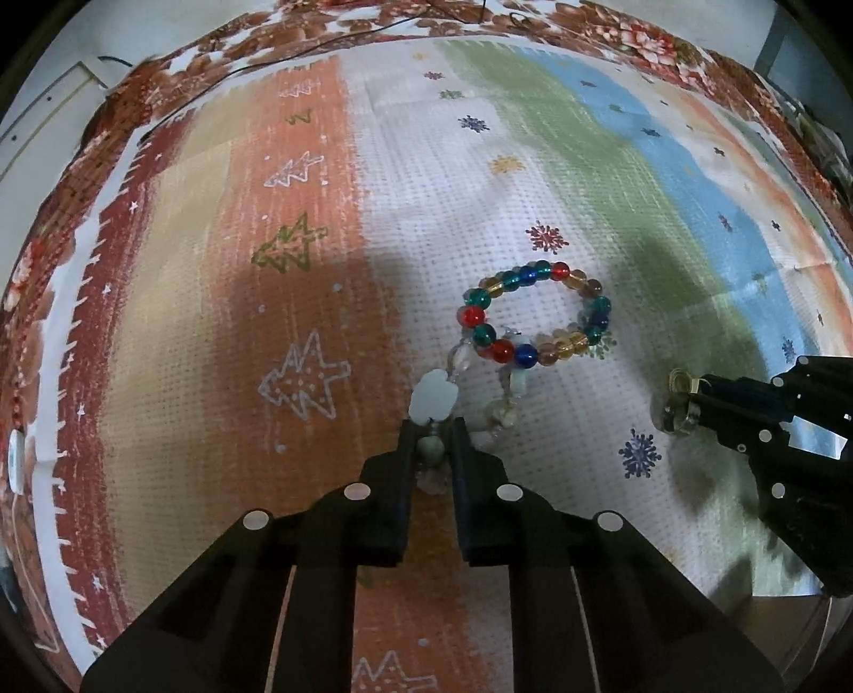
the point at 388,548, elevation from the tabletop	2 inches
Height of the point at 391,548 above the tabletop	2 inches
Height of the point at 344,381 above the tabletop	0 inches
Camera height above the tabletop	5 inches
